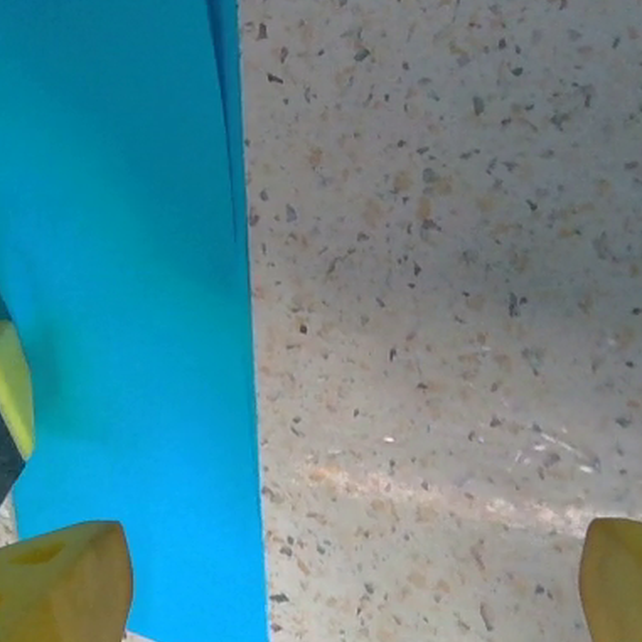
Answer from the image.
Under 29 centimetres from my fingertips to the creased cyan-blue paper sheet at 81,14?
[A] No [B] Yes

B

